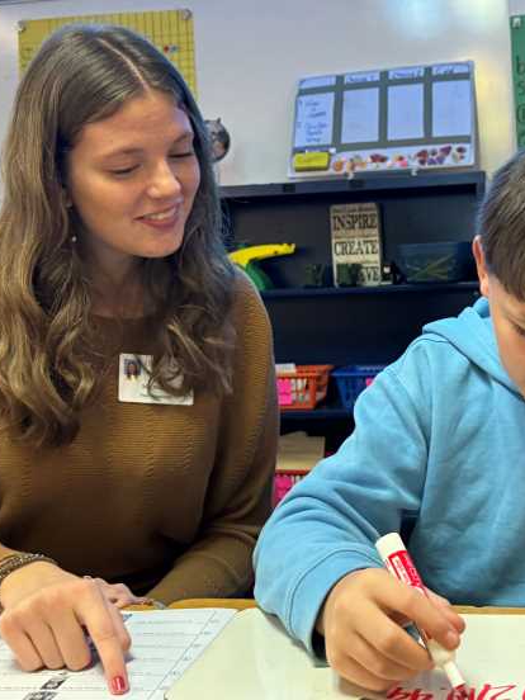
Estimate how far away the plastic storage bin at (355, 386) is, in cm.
238.3
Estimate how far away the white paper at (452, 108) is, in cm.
243.8
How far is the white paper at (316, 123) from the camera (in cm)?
251.8
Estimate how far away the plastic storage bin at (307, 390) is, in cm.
238.3
